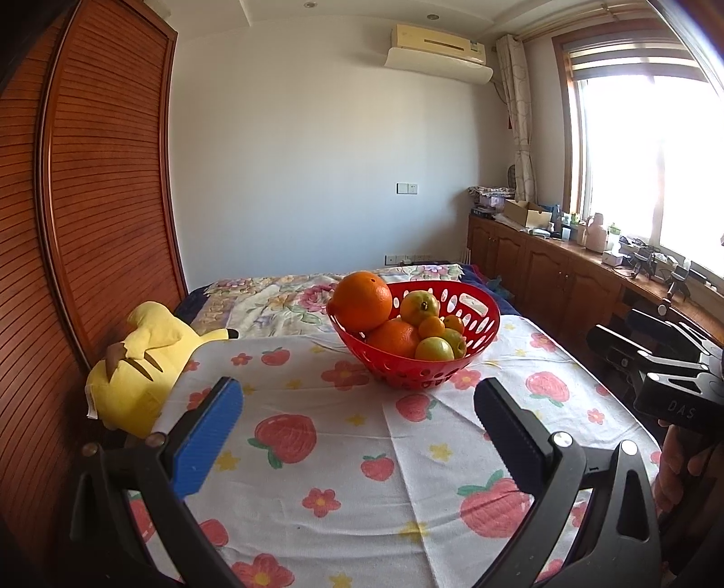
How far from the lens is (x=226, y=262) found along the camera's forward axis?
2.084 m

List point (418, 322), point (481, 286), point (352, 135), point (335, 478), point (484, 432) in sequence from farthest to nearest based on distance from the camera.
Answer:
point (352, 135) → point (481, 286) → point (418, 322) → point (484, 432) → point (335, 478)

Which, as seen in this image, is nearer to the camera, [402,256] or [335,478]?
[335,478]

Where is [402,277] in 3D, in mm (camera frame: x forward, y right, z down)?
(1445, 222, -121)

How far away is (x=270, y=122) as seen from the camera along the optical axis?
5.464 feet

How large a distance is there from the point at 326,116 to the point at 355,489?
216.0 centimetres

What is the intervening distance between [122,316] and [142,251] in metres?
0.280

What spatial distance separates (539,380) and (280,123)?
212.7cm

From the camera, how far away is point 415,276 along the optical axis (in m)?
1.454

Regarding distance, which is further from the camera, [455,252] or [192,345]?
[455,252]

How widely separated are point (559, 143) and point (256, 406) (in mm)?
2305

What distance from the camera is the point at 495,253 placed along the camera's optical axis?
76.34 inches

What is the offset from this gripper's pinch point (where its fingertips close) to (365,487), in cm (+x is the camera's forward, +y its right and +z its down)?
(10.1, 0.6, 15.2)

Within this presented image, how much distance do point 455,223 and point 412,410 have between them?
2222 millimetres

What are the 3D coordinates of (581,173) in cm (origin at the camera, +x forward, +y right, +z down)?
(135.4, 159.1, -91.1)

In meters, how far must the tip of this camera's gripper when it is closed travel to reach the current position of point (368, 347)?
0.164

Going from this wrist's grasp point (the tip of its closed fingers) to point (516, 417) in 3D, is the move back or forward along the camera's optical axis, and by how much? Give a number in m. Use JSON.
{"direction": "back", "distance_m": 0.055}

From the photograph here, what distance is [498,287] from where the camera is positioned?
1.836 m

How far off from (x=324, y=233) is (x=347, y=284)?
186.4 cm

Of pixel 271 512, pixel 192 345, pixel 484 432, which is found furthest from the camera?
pixel 192 345

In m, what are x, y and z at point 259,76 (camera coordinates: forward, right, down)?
(1.468, -0.745, -1.669)

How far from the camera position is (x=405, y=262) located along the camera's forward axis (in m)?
2.347

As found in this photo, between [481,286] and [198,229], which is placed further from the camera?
[198,229]

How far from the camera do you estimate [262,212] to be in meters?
1.970

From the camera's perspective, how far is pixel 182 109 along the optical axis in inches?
56.76

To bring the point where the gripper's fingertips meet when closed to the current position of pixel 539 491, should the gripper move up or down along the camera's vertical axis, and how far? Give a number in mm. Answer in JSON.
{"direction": "down", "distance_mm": 21}

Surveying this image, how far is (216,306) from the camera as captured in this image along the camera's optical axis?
111.1cm
